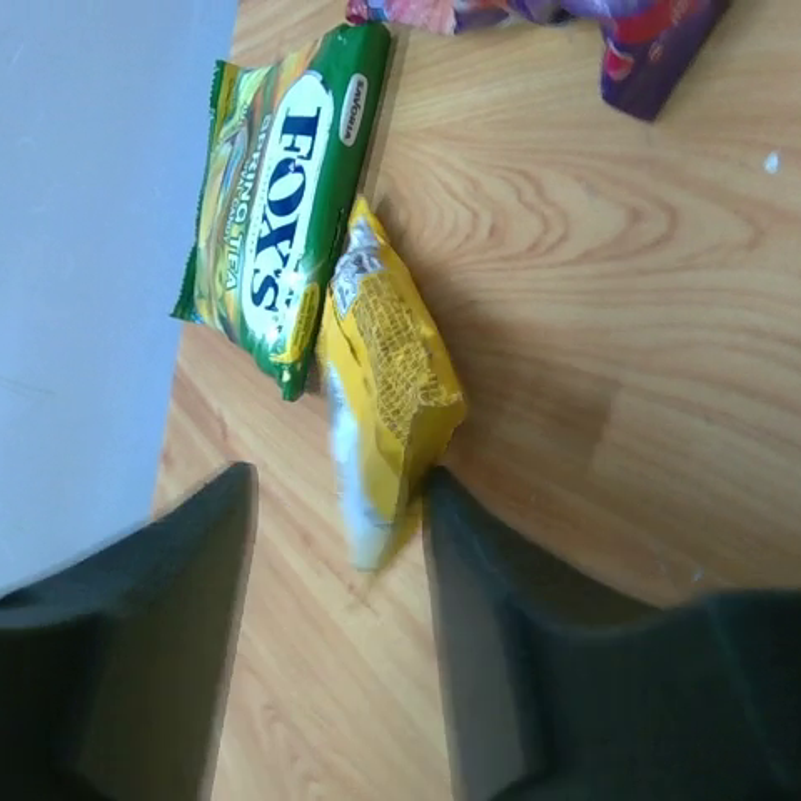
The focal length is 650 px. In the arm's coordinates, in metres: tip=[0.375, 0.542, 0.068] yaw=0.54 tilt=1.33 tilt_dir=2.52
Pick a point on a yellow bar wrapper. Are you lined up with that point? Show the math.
Yellow bar wrapper: pixel (387, 359)
Going straight down, the gripper lands at: (364, 483)
Error right in the picture ≈ -0.001 m
Error up in the picture ≈ 0.032 m
Picture right, in the arm's axes = (cos(yaw), sin(yaw)) = (cos(0.54), sin(0.54)) = (0.858, 0.514)
Picture up, in the arm's axes = (-sin(yaw), cos(yaw)) = (-0.514, 0.858)
Move = error right · picture right + error up · picture up = -0.001 · (0.858, 0.514) + 0.032 · (-0.514, 0.858) = (-0.017, 0.027) m
Goal = tip + move = (0.375, 0.542) + (-0.017, 0.027) = (0.358, 0.569) m
Length of the move = √((-0.017)² + 0.027²) = 0.032 m
Lined up (within 0.02 m)? 0.032 ≥ 0.02, so no
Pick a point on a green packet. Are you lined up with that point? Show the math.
Green packet: pixel (279, 201)
Going straight down, the gripper lands at: (364, 483)
Error right in the picture ≈ -0.074 m
Error up in the picture ≈ 0.113 m
Picture right, in the arm's axes = (cos(yaw), sin(yaw)) = (cos(0.54), sin(0.54)) = (0.858, 0.514)
Picture up, in the arm's axes = (-sin(yaw), cos(yaw)) = (-0.514, 0.858)
Move = error right · picture right + error up · picture up = -0.074 · (0.858, 0.514) + 0.113 · (-0.514, 0.858) = (-0.122, 0.059) m
Goal = tip + move = (0.375, 0.542) + (-0.122, 0.059) = (0.253, 0.601) m
Length of the move = √((-0.122)² + 0.059²) = 0.136 m
Lined up (within 0.02 m)? 0.136 ≥ 0.02, so no
